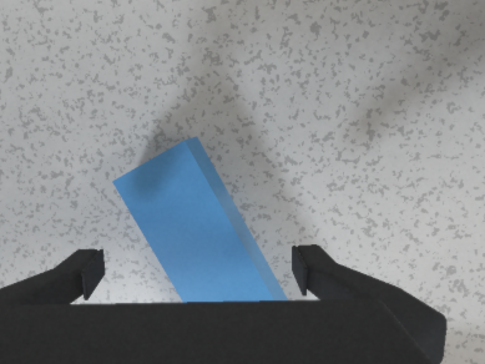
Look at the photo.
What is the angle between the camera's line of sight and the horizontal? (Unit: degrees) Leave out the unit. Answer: 79
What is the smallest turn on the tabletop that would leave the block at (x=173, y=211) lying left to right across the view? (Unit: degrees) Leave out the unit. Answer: 61
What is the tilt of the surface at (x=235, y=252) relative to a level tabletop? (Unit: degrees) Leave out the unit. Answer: 0
